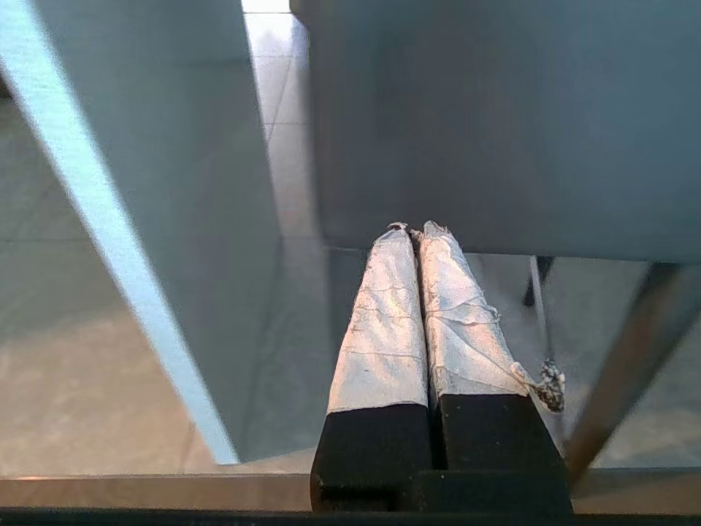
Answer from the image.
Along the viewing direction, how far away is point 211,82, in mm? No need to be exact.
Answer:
701 millimetres.
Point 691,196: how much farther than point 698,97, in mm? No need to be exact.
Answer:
54 millimetres.
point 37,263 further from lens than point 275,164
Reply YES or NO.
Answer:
NO.
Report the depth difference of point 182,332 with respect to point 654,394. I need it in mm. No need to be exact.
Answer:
-333 millimetres.
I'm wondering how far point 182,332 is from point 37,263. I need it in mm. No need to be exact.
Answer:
875 millimetres.
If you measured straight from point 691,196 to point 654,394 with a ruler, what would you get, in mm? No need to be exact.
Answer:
741 millimetres.
